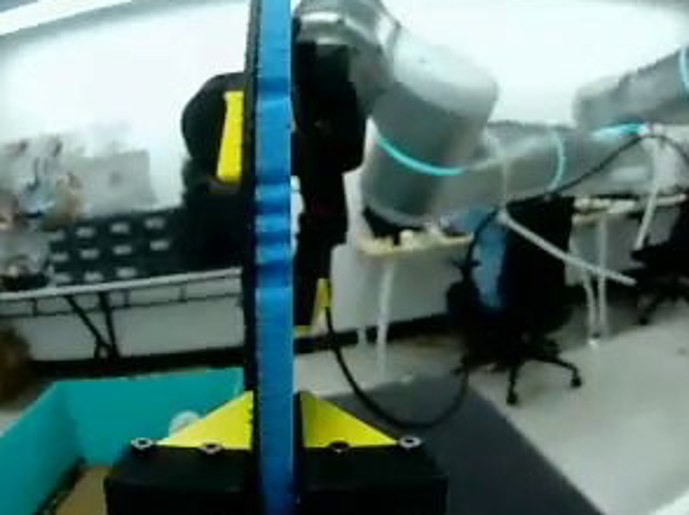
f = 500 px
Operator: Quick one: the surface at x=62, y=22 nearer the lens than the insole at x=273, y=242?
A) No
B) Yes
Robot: A
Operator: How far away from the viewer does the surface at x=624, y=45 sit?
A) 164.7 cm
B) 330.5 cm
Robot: B
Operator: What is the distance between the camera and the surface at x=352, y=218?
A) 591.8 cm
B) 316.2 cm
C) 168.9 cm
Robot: B
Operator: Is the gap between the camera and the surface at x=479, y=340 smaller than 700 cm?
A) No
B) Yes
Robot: B
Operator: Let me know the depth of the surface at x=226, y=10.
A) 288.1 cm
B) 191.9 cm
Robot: A
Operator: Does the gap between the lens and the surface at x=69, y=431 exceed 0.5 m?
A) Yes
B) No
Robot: A
